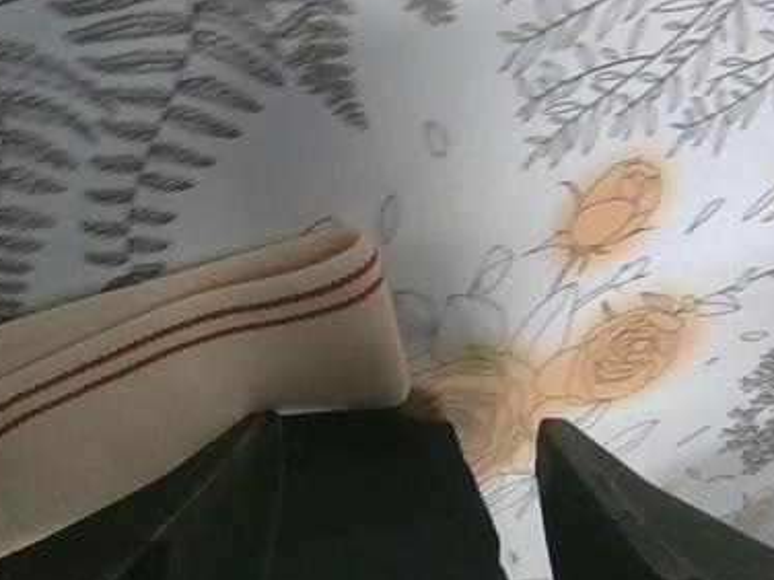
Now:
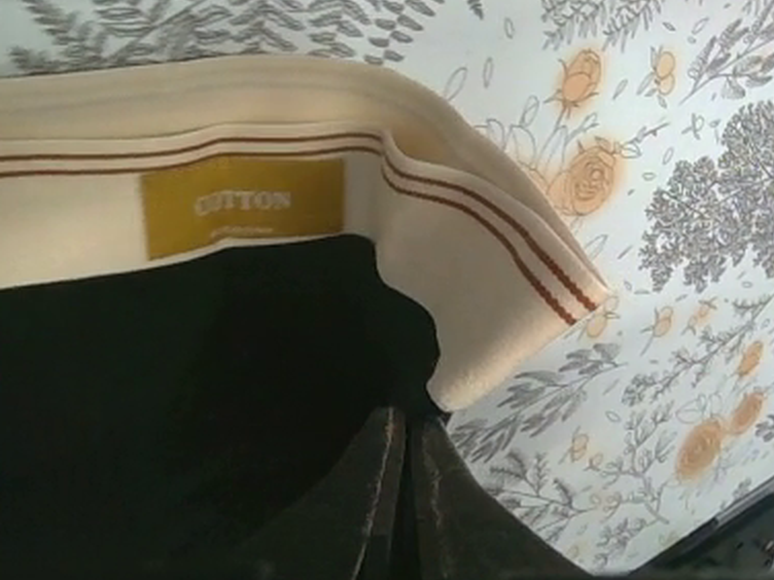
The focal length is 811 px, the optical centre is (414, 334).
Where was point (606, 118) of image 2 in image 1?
[668, 263]
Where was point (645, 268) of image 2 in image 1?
[730, 450]
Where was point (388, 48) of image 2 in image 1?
[134, 204]
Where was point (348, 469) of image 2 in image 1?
on the gripper
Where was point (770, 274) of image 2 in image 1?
out of view
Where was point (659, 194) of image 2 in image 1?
[773, 357]
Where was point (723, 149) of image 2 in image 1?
out of view
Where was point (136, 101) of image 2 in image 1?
out of view
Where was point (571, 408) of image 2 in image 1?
out of view
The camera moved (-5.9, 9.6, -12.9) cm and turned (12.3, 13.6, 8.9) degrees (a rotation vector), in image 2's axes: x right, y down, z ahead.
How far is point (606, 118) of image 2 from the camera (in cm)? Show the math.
Match in image 1: (668, 263)
Lens distortion: small
Corrected for the turn = (668, 263) rotated by (-12.3, -13.6, -8.9) degrees = (468, 415)
Shift in y = 415 - 118 = 297 px
Pixels from centre = 415 - 334 = 81 px
Depth = (focal length · move down - pixels from centre · move ahead) / shift = (811 · 9.6 - 81 · (-12.9)) / 297 = (7785.6 - (-1044.9)) / 297 = 8830.5 / 297 = 29.7 cm
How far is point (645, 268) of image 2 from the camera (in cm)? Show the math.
Match in image 1: (730, 450)
Lens distortion: small
Corrected for the turn = (730, 450) rotated by (-12.3, -13.6, -8.9) degrees = (560, 586)
Shift in y = 586 - 268 = 318 px
Pixels from centre = 586 - 334 = 252 px
Depth = (focal length · move down - pixels from centre · move ahead) / shift = (811 · 9.6 - 252 · (-12.9)) / 318 = (7785.6 - (-3250.8)) / 318 = 11036.4 / 318 = 34.7 cm
